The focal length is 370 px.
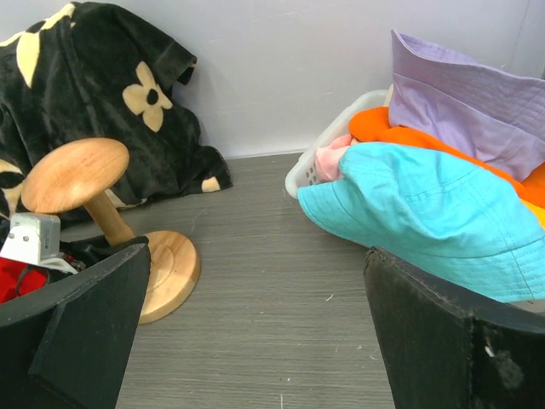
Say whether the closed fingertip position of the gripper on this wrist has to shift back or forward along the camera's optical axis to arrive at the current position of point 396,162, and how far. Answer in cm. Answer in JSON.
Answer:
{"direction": "forward", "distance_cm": 22.6}

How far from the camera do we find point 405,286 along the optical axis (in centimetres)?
10.8

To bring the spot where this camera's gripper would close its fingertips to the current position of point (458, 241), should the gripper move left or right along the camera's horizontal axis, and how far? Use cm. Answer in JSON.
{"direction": "right", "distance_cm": 16.9}

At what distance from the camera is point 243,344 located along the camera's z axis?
0.44 metres

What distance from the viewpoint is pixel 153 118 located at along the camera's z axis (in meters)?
0.59

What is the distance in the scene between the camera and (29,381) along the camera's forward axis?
0.07m

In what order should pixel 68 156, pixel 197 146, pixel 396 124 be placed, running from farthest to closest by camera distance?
1. pixel 197 146
2. pixel 396 124
3. pixel 68 156

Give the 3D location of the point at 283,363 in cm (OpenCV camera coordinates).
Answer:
(1.3, 18.1, 41.7)

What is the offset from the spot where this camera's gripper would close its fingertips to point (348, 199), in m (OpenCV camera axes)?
(0.089, -0.025, 0.248)

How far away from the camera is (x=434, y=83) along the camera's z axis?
41.3 cm

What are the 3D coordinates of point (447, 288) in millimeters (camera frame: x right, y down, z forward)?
(46, 22, 98)

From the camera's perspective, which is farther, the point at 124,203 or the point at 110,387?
the point at 124,203

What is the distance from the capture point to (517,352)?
0.06 metres

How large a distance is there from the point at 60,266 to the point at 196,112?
1.307 ft

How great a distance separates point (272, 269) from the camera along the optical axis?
0.51 metres

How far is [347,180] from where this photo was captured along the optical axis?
0.40 m

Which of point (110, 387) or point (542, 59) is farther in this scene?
point (542, 59)

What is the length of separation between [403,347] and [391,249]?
11.56 inches

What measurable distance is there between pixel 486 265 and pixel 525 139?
0.16 metres

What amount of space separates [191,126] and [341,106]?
27.0 centimetres

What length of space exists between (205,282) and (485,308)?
470 mm

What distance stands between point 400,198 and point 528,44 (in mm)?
408

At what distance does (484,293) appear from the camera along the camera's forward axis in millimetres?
337

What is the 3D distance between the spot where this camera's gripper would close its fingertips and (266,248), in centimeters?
39.7

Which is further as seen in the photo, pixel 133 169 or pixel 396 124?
pixel 133 169

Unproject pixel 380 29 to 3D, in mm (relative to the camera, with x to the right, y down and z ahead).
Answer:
(161, -262, 555)

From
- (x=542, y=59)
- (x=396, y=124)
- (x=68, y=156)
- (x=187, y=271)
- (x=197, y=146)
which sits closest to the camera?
(x=68, y=156)
